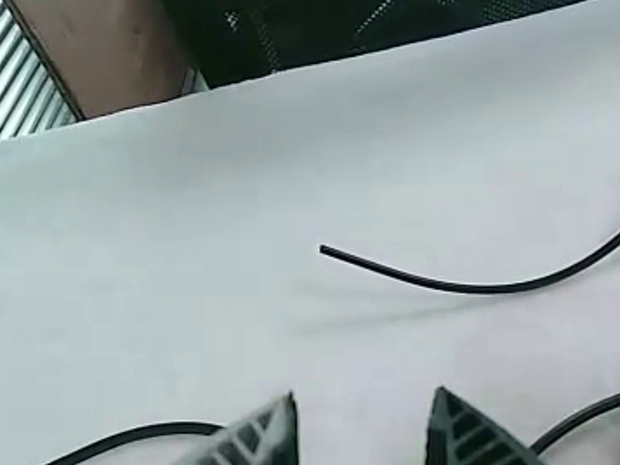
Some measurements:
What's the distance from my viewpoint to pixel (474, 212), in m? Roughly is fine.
Depth: 0.34 metres.
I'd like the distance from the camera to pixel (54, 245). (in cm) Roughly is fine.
Depth: 41 centimetres.
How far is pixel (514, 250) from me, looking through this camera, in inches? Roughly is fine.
I'd say 12 inches.
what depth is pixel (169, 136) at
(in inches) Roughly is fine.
It's about 18 inches away.
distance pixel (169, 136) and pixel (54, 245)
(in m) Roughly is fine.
About 0.10 metres apart.
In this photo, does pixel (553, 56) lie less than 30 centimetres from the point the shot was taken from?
No.
